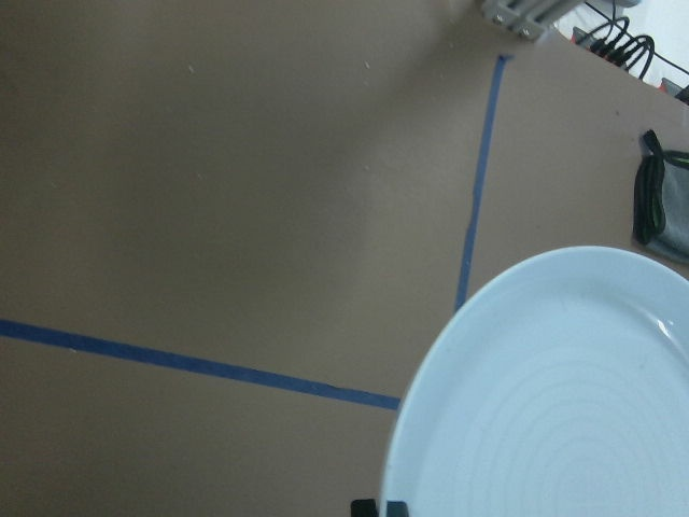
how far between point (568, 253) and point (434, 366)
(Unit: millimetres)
66
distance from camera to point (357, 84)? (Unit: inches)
16.7
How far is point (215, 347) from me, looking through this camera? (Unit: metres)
0.352
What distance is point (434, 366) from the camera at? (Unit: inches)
6.7
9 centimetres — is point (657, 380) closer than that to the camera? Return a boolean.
false
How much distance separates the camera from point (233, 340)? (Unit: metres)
0.357
